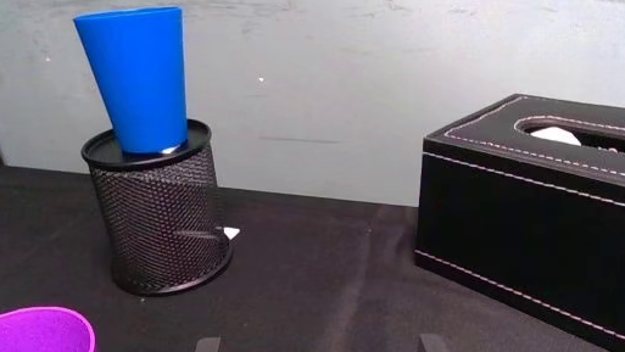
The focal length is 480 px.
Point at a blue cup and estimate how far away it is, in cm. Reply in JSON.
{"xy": [132, 45], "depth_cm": 26.4}
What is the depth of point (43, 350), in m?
0.20
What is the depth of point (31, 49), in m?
0.84
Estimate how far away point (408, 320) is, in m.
0.29
